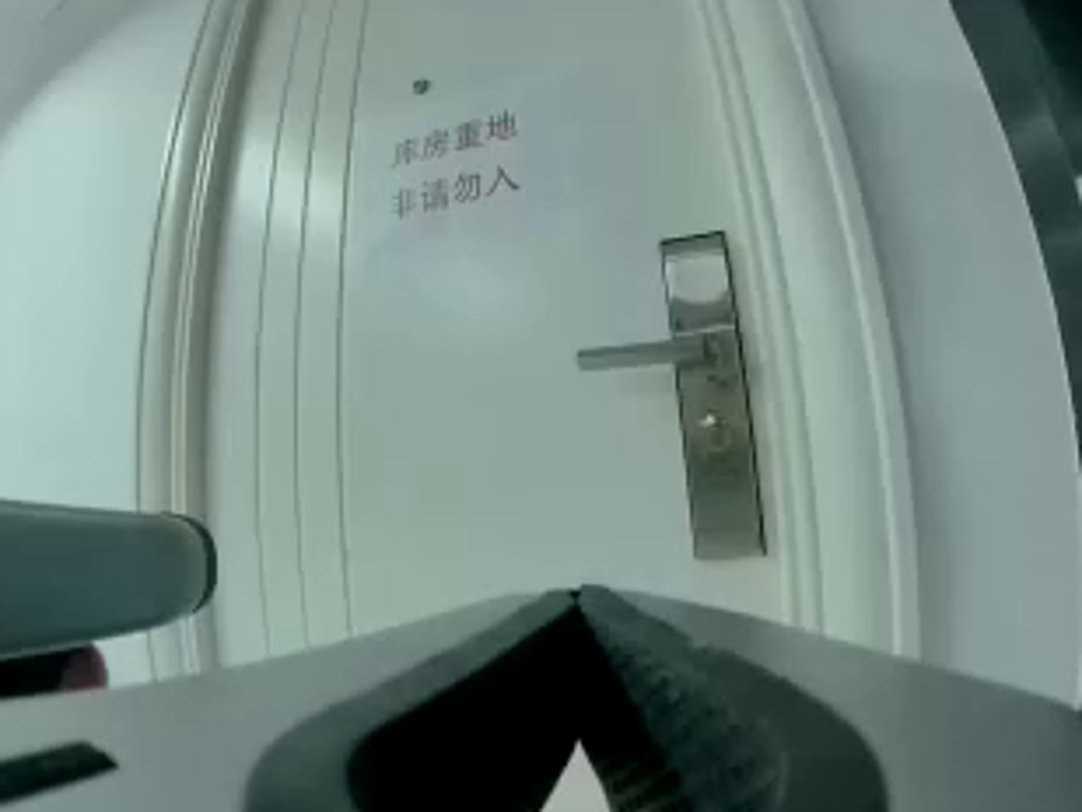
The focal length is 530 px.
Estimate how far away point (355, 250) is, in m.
0.688
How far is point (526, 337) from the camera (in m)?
0.590
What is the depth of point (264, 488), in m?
0.667
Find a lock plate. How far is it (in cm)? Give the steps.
Position in the image: (702, 397)
Endpoints: (690, 235), (733, 558)
Size in the image = √((733 - 690)² + (558 - 235)²) = 326 px
Physical size ≈ 33.0 cm
Depth = focal length · physical size / size in the image = 530 · 33.0 / 326 = 53.7 cm
